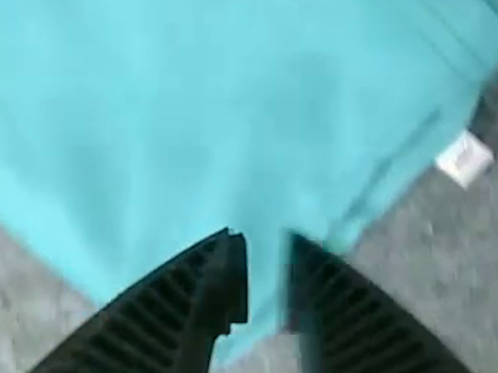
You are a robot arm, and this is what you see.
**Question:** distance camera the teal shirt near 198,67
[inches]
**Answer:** About 7.9 inches from the camera.

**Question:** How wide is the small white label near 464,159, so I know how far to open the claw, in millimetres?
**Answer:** Probably around 14 millimetres.

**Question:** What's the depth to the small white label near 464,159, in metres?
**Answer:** 0.206 metres from the camera.

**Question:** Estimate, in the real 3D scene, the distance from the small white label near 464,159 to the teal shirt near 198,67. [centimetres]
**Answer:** Around 8.6 centimetres.

